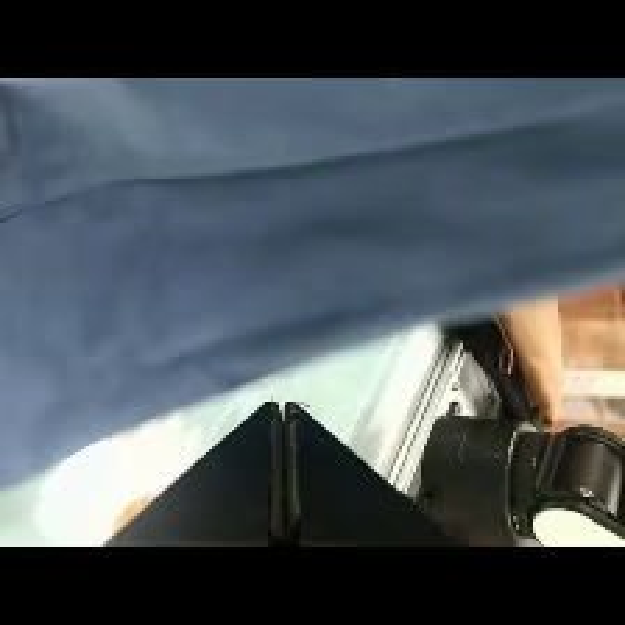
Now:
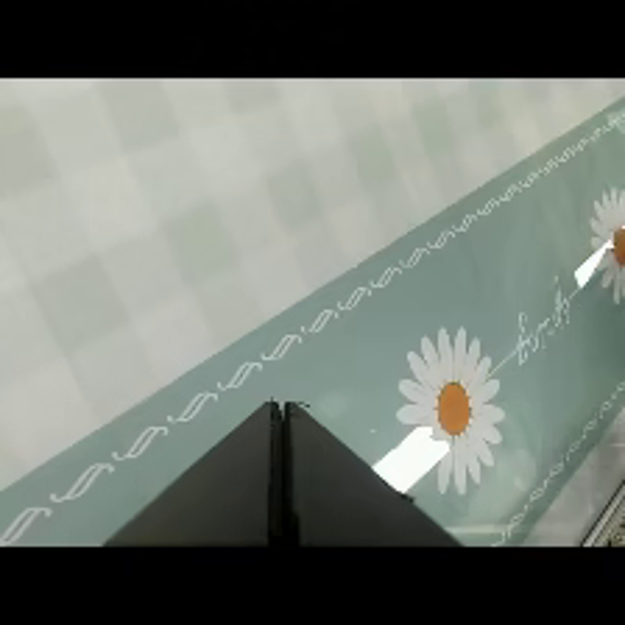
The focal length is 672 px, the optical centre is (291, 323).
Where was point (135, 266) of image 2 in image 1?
out of view
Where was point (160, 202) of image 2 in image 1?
out of view
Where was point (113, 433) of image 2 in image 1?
out of view
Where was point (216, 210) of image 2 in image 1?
out of view
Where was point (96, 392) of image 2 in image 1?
out of view
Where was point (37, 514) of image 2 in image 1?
out of view
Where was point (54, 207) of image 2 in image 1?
out of view
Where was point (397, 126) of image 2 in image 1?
out of view
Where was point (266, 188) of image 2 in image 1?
out of view
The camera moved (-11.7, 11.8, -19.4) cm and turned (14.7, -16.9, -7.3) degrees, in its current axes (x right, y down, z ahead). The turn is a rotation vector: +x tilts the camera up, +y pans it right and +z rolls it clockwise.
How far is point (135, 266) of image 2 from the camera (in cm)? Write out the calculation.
Match in image 1: out of view, so can't triangulate
Depth ≈ 34.4 cm
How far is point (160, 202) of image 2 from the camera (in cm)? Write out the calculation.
Match in image 1: out of view, so can't triangulate
Depth ≈ 35.5 cm
